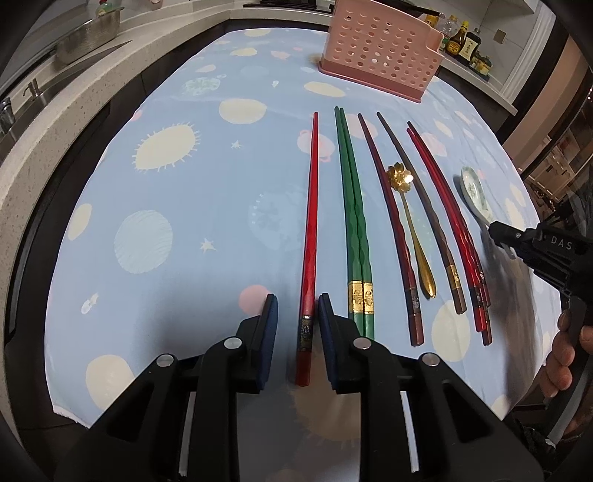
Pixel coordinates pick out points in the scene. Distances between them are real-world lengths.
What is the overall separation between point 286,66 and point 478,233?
0.337 meters

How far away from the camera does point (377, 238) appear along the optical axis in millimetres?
155

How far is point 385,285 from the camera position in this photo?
0.140 meters

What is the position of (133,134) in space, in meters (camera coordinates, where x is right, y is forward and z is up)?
(-0.170, 0.172, 0.110)

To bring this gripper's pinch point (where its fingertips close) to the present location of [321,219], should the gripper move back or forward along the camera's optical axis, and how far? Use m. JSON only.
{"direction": "forward", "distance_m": 0.024}

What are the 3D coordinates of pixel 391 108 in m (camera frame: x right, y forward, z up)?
(0.130, 0.256, 0.181)

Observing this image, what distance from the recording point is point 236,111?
0.654ft

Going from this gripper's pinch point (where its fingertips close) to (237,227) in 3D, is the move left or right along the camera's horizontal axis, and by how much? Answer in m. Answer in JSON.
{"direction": "left", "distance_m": 0.038}

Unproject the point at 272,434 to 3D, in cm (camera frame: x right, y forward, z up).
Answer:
(-1.3, 8.9, -10.4)

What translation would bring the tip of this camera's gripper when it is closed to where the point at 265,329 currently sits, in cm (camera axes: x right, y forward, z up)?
(-1.3, -3.9, -0.3)

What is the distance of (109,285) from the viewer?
4.34 inches

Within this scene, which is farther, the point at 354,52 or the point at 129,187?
the point at 354,52

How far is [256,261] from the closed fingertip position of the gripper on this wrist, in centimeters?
3.3

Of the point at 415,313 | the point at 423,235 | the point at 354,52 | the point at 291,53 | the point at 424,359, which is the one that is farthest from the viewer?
the point at 291,53

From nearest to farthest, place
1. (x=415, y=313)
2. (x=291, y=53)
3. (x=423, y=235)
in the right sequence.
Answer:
(x=415, y=313) < (x=423, y=235) < (x=291, y=53)

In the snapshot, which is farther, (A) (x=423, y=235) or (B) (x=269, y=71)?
(B) (x=269, y=71)

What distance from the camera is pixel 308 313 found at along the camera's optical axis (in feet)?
0.406

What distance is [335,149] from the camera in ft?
0.628

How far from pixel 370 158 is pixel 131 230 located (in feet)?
0.677

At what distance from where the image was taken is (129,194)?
0.466 feet

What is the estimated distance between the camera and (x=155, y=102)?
0.198 m

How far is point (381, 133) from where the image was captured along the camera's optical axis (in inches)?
8.59

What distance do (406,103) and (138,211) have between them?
373 mm

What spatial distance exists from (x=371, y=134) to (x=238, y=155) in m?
0.139

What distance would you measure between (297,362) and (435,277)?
11.8cm

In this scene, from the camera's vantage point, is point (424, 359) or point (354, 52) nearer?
point (424, 359)

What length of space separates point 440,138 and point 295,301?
0.292m
